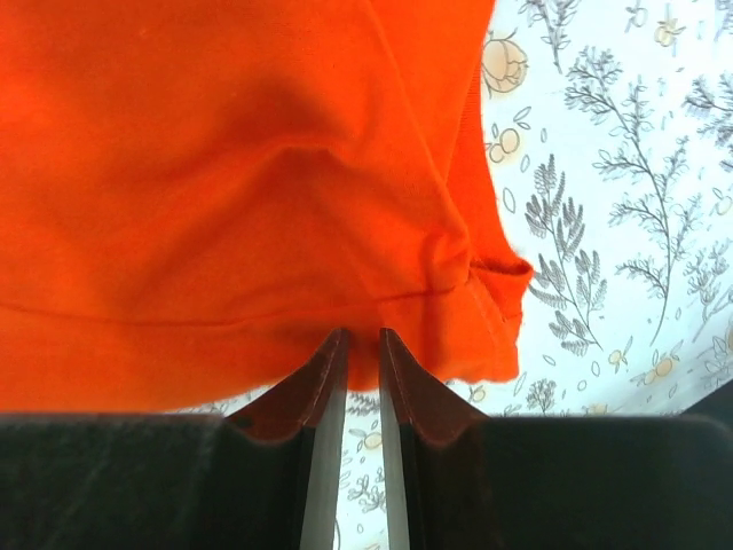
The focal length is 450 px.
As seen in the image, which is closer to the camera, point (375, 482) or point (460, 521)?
point (460, 521)

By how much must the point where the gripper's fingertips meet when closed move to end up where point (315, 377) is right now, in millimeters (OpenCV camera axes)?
(-10, 2, -50)

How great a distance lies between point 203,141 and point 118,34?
0.104ft

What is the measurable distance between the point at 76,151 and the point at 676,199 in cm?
23.5

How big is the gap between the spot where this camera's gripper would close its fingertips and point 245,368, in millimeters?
43

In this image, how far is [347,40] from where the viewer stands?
5.03 inches

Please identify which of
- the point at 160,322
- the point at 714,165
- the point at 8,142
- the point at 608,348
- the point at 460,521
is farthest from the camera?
the point at 608,348

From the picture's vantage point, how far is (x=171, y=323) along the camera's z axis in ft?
0.47

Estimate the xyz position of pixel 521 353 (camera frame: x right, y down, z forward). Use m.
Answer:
(0.074, 0.035, 0.214)

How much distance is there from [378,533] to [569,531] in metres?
0.24

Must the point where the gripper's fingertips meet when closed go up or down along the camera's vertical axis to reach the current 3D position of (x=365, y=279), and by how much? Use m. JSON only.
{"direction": "up", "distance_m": 0.019}

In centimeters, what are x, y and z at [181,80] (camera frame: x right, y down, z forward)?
(-5.0, -5.4, 12.0)

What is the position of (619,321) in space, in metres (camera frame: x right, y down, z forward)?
(0.127, 0.021, 0.225)

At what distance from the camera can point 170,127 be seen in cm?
12.3

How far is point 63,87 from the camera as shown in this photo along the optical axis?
0.11m

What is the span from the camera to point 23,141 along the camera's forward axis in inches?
4.54

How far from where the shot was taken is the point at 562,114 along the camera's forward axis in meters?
0.17

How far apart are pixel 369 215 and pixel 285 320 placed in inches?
1.82

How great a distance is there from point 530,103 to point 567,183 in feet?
0.13

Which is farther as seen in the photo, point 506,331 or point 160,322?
point 506,331

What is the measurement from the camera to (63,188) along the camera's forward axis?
0.12 metres

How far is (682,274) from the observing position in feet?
0.74

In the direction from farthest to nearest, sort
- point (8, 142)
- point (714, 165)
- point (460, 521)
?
point (714, 165) > point (8, 142) > point (460, 521)

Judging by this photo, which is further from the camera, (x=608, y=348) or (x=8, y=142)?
(x=608, y=348)

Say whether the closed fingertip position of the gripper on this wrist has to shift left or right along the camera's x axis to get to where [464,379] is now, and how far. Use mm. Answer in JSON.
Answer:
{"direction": "right", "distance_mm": 40}

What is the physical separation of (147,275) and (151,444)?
0.12m

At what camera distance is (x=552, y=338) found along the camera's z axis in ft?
0.71
